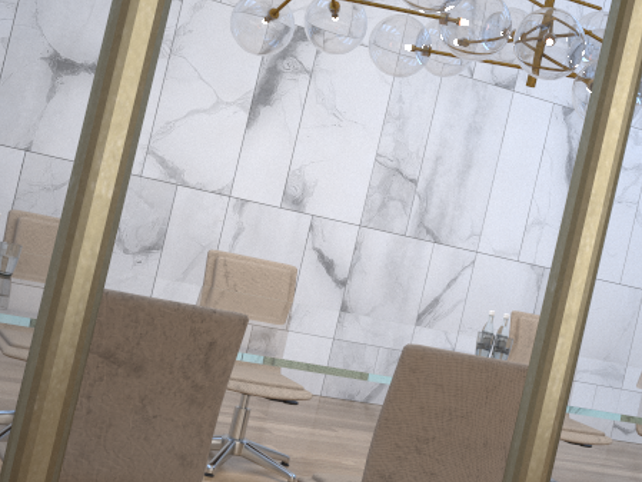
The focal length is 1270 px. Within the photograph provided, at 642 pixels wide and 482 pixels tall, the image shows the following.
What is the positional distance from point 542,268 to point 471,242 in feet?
2.24

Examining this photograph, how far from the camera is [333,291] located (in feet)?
29.8

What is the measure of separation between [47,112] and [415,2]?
4.22m

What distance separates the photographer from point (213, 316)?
139 inches

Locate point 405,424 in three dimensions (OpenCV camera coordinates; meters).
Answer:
(0.26, 0.56, 3.87)

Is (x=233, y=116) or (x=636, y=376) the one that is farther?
(x=233, y=116)

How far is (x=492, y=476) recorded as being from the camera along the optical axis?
404cm

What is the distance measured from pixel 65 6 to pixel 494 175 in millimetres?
3362

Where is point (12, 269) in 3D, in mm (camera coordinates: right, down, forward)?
(-1097, 100, 4661)

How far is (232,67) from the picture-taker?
28.3ft

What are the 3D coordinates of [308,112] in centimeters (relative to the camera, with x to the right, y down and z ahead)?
(-9, -90, 886)

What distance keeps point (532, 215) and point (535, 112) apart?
2.60ft

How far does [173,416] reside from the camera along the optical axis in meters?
3.59

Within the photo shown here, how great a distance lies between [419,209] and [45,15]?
2.96 metres

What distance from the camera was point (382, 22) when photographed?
5609mm

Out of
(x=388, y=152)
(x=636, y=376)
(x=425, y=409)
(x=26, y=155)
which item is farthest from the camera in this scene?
(x=388, y=152)

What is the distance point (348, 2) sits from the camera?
5534 mm

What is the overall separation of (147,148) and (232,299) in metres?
2.96

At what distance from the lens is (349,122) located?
8.99m

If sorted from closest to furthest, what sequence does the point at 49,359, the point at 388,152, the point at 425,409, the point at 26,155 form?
the point at 49,359, the point at 425,409, the point at 26,155, the point at 388,152

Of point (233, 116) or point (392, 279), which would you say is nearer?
point (233, 116)

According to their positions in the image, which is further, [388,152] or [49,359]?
[388,152]

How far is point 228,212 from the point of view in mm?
8717
